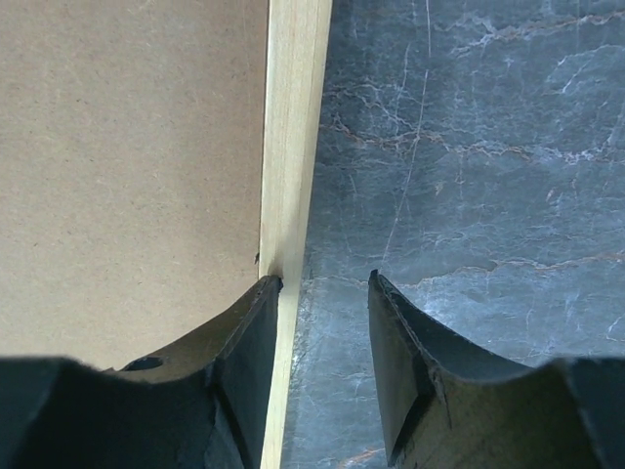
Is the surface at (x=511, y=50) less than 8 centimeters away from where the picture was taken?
Nope
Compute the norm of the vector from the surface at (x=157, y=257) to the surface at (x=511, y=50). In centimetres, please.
That's roughly 13.7 centimeters.
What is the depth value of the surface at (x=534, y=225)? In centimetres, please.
The camera is 15.4 centimeters from the surface at (x=534, y=225).
